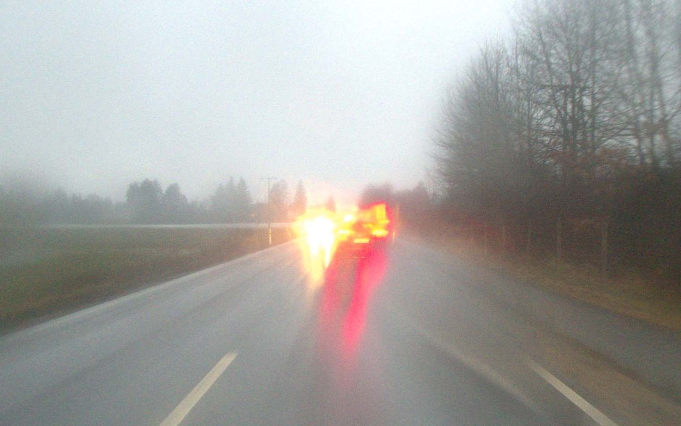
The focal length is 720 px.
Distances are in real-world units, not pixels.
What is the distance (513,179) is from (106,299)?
24.4 meters

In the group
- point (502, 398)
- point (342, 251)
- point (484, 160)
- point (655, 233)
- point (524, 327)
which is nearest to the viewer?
point (502, 398)

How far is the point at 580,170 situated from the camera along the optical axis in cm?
2157

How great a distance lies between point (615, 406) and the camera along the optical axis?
626 centimetres

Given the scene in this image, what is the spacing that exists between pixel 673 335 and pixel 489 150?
26.7m

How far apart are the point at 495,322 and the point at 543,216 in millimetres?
24195

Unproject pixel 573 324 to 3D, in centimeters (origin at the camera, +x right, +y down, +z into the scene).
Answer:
(401, 183, 1217)

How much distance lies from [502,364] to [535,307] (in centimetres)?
535

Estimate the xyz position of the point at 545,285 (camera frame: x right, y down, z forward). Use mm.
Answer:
(5948, 1996, 20578)

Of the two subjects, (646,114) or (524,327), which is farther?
(646,114)

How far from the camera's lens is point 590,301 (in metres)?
16.6

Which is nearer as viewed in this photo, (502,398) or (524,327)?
(502,398)

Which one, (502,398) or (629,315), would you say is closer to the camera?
(502,398)

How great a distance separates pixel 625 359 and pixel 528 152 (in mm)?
27513

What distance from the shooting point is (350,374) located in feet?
23.3

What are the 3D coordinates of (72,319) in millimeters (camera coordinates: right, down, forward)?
(-4451, 1694, 12113)

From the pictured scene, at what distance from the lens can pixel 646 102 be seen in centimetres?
2258

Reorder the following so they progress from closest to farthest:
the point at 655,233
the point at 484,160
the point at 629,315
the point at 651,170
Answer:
the point at 629,315 → the point at 651,170 → the point at 655,233 → the point at 484,160

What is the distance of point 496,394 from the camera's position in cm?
632

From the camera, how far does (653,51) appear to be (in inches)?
853

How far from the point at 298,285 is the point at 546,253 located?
16815 mm

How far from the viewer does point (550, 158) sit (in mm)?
22577

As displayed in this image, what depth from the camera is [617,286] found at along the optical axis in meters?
21.0
